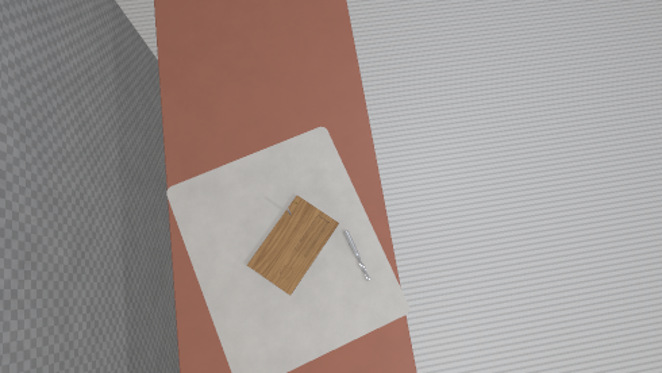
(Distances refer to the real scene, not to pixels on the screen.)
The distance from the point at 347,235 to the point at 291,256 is 14.7 cm.
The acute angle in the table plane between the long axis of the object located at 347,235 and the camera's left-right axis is 65 degrees.
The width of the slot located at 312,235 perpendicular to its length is 3.5 cm.
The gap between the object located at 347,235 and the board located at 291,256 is 2.2 cm.
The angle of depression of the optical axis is 76 degrees.
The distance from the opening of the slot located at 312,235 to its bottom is 1.0 cm.
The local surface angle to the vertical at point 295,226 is 90 degrees.
